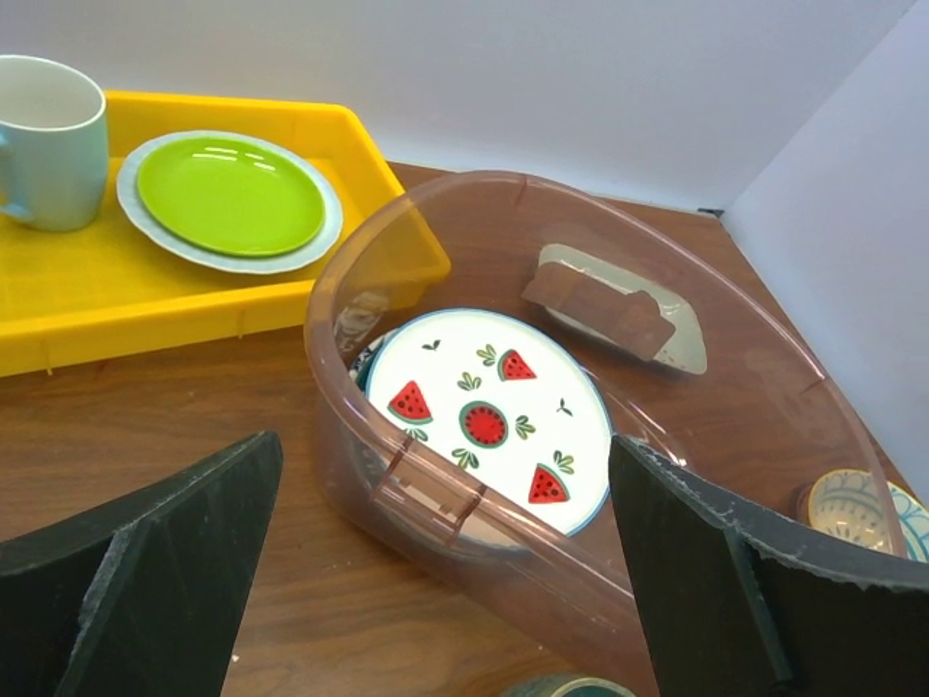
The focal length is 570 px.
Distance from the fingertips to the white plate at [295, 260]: 37.1 centimetres.
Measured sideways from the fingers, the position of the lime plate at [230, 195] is 20.2 centimetres to the left.
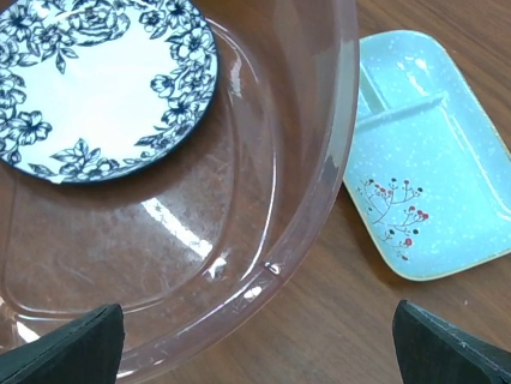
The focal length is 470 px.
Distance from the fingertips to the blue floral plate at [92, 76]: 35.3 centimetres.
